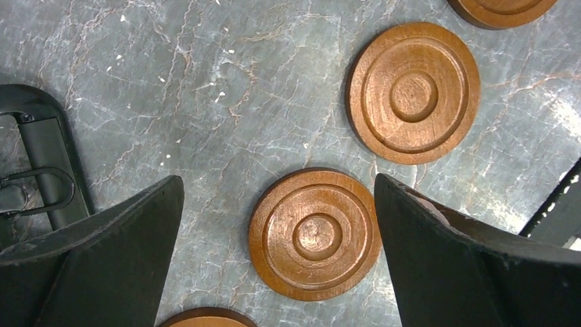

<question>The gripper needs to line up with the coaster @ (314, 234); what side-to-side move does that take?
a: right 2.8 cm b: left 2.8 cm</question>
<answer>a</answer>
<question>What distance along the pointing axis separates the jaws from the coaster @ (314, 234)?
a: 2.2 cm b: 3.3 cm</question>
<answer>b</answer>
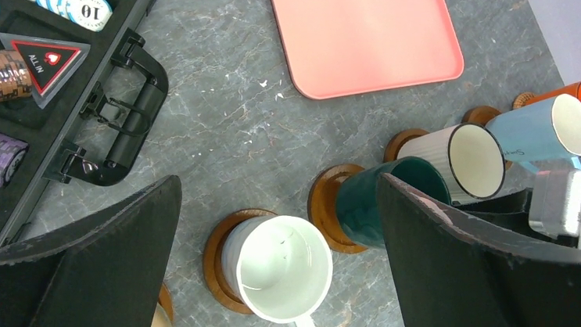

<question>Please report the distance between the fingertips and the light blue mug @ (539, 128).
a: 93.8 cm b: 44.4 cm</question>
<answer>b</answer>
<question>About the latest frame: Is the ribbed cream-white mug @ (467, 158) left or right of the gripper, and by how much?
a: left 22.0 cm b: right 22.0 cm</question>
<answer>b</answer>
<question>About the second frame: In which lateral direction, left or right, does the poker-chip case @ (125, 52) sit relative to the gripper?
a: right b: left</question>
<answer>b</answer>
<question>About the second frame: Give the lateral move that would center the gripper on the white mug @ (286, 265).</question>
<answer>Right 0.8 cm</answer>
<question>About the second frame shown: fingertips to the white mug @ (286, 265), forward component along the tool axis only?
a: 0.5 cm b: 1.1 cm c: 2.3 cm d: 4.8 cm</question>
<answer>d</answer>
